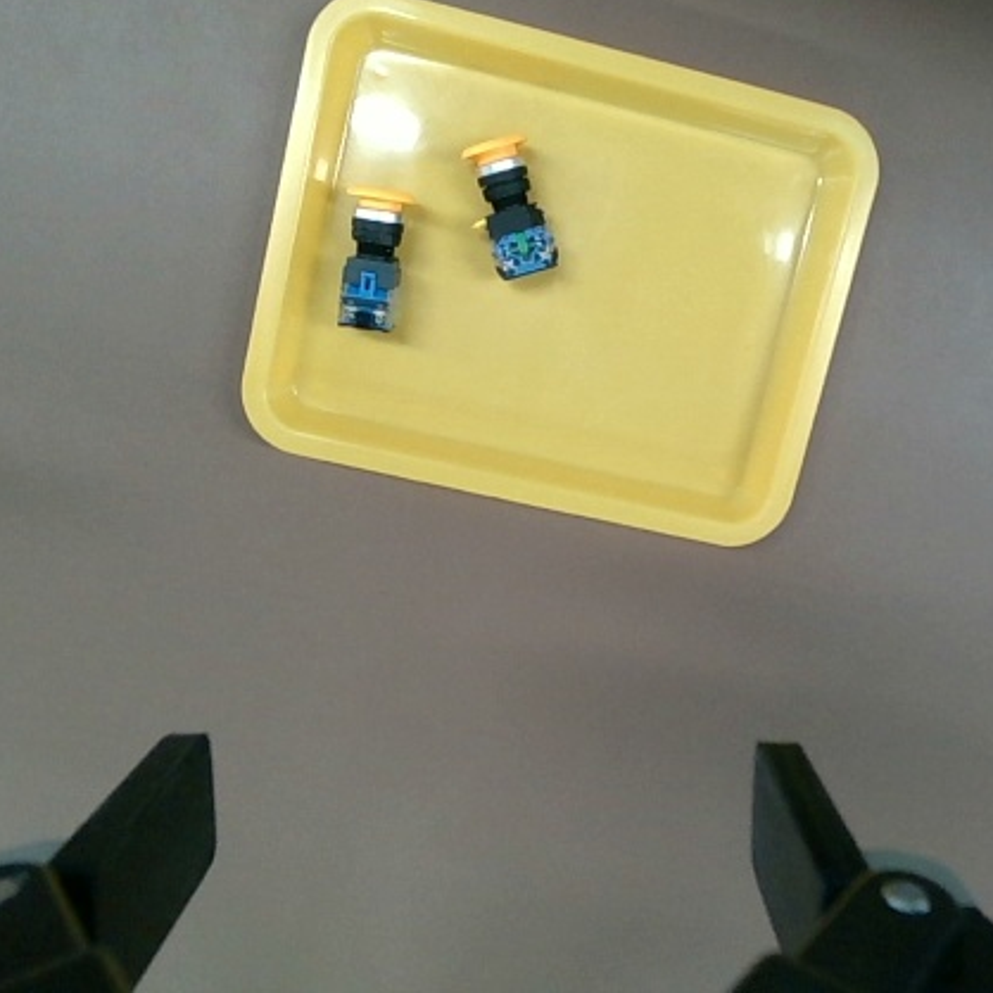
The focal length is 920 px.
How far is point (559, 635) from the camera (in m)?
0.588
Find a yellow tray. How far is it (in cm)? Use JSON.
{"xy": [633, 386], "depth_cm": 57.0}
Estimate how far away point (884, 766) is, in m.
0.614
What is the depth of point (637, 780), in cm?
60.5
